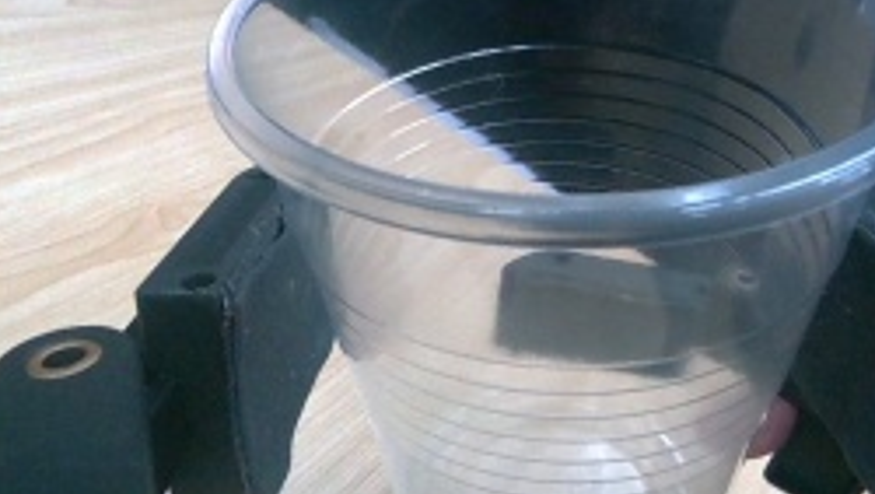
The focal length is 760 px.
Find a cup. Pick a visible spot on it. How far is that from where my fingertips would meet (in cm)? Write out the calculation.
Where the fingertips would meet: pixel (544, 236), depth ≈ 11.4 cm
Cup: pixel (575, 99), depth ≈ 14.1 cm
Ahead = object depth - fingertip depth = 14.1 - 11.4 = 2.7 cm
Right of the fingertips ≈ 0.8 cm
Down from the fingertips ≈ -2.4 cm
Straight-line distance = √(ahead² + right² + down²) = √(2.7² + 0.8² + (-2.4)²) = 3.7 cm
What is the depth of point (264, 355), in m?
0.083
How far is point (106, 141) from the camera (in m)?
0.335
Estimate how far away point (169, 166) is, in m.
0.337
